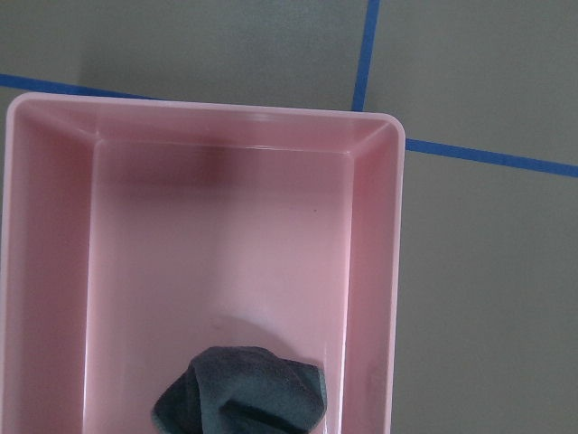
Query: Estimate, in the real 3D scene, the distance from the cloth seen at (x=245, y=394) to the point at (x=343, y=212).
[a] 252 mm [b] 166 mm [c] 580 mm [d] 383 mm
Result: [b] 166 mm
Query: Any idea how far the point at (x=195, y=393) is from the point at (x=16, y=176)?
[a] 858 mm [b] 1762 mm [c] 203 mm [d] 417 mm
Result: [c] 203 mm
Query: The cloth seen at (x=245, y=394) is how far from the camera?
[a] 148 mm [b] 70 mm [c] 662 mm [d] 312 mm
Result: [d] 312 mm
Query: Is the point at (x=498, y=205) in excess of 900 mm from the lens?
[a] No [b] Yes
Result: [a] No
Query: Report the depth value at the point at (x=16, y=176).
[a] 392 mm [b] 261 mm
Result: [b] 261 mm
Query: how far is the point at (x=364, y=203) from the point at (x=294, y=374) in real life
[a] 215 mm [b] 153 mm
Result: [b] 153 mm
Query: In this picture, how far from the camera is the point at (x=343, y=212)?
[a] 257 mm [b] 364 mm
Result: [b] 364 mm
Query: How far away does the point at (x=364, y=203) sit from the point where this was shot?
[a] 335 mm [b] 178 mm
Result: [a] 335 mm
